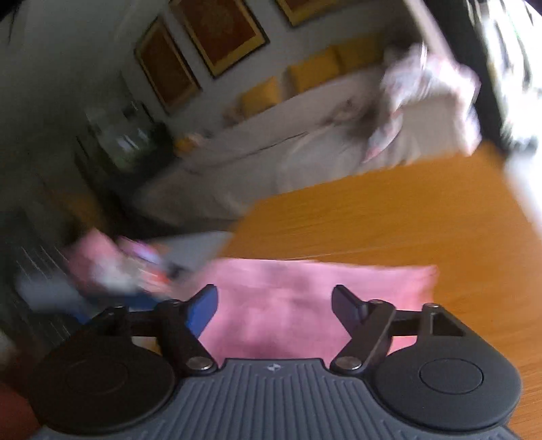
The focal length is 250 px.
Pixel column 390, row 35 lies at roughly 103.4 cm from the camera.
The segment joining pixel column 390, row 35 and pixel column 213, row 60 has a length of 155.9 cm.
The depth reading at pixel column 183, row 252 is 96.6 cm.
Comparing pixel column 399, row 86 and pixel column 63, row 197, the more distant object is pixel column 63, row 197.
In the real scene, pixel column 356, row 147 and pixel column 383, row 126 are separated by 17.3 cm, point to point.
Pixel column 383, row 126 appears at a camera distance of 83.3 cm.
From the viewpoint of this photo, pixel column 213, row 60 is 189.2 cm away.
